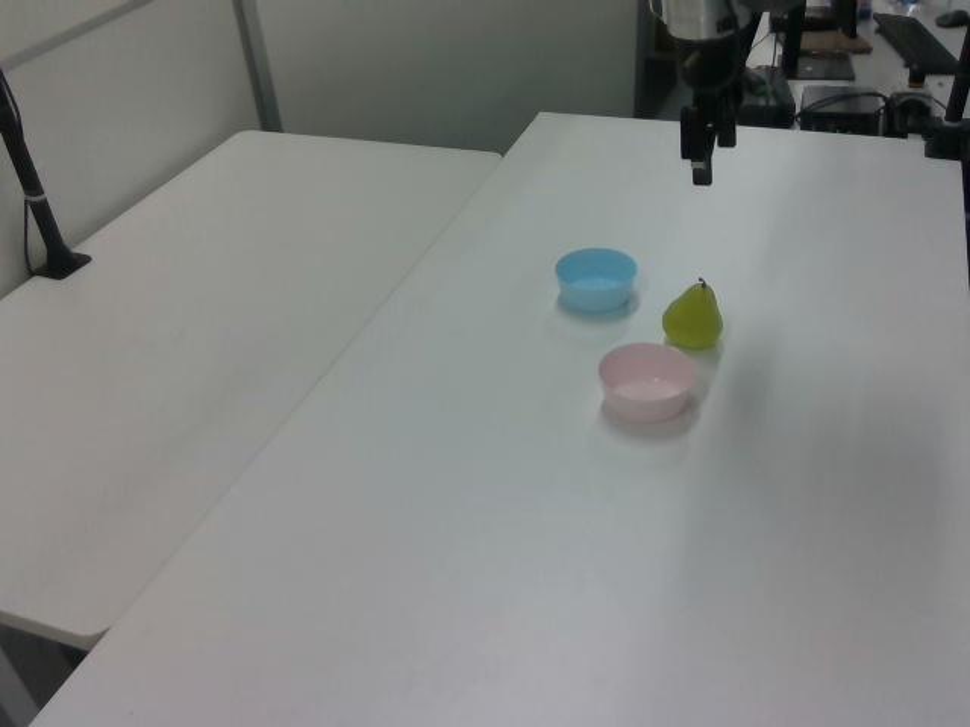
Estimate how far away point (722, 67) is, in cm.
99.5
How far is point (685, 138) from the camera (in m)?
1.02
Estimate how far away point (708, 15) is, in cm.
95.4
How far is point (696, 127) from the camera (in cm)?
100.9
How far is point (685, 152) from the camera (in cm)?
103.1
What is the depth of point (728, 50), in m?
0.99
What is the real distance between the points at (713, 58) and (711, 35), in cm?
2.8
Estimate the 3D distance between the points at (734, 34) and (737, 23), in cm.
3.4
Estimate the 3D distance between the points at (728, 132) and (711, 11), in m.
0.20
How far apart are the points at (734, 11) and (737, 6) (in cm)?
0.5
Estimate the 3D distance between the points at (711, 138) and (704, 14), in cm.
13.9
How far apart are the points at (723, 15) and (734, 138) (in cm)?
19.6
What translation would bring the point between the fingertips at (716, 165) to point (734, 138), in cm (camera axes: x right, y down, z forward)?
2.6, -3.6, 1.4
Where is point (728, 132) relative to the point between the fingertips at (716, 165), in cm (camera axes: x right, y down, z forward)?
1.8, -4.3, 1.3
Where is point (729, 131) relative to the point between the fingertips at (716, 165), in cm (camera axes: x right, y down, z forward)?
1.9, -4.4, 1.1
